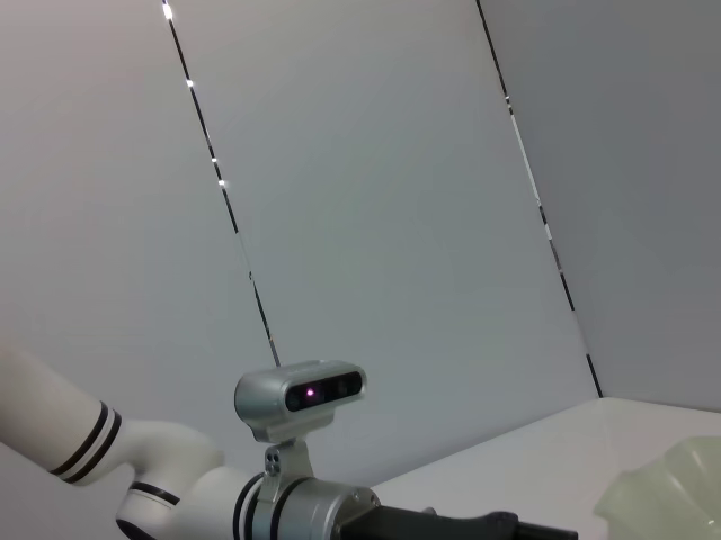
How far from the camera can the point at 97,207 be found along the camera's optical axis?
2.678 feet

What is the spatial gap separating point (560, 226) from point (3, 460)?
0.730 m

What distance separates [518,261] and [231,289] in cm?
39.0

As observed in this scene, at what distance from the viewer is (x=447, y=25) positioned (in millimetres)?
935

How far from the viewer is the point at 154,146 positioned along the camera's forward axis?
837 millimetres

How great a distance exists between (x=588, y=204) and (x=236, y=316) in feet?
1.511

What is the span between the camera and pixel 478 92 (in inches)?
37.00

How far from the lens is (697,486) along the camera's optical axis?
1.665 ft

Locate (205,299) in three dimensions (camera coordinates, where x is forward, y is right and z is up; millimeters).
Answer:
(841, -201, -35)

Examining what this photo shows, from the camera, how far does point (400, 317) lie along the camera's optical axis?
2.950 feet

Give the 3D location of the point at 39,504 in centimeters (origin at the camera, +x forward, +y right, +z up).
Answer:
(76.4, -36.5, -25.9)

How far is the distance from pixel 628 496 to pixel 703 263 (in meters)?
0.317

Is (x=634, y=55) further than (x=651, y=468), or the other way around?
(x=634, y=55)

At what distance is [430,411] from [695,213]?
0.404 meters

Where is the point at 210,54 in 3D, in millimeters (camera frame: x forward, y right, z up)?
(859, -198, 272)

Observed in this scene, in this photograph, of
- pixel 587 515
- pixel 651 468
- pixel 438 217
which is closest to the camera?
pixel 651 468

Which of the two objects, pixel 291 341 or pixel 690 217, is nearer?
pixel 690 217

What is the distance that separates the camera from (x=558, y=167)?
2.911 ft

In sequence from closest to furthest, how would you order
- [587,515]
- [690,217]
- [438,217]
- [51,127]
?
[587,515], [690,217], [51,127], [438,217]

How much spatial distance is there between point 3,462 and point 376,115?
60.5 cm

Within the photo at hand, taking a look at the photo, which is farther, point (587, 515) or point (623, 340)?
point (623, 340)

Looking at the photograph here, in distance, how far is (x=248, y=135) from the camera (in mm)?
865

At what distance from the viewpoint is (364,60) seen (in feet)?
2.970
